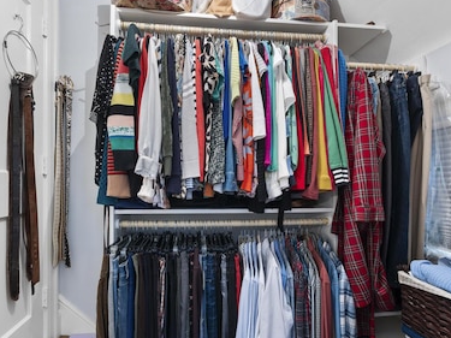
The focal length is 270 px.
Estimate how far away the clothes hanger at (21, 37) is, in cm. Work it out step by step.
Edges: (15, 13), (34, 78)
Actual span ≈ 29.9 cm
Apparent span = √((34 − 15)² + (78 − 13)²) = 68 px
Distance = focal length × actual span ÷ apparent span = 270 × 29.9 ÷ 68 = 118.7 cm
